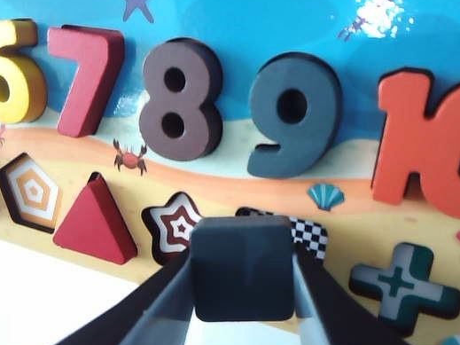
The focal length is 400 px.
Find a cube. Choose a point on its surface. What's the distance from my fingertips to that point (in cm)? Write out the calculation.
Where the fingertips would meet: pixel (243, 256), depth ≈ 13.7 cm
Cube: pixel (243, 269), depth ≈ 12.5 cm
Forward = object depth − fingertip depth = 12.5 − 13.7 = -1.2 cm
Right of the fingertips ≈ 0.1 cm
Down from the fingertips ≈ 0.2 cm
Straight-line distance = √(forward² + right² + down²) = √((-1.2)² + 0.1² + 0.2²) = 1.2 cm
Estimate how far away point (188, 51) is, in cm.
12.6
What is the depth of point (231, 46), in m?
0.13
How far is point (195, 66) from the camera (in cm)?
12.6
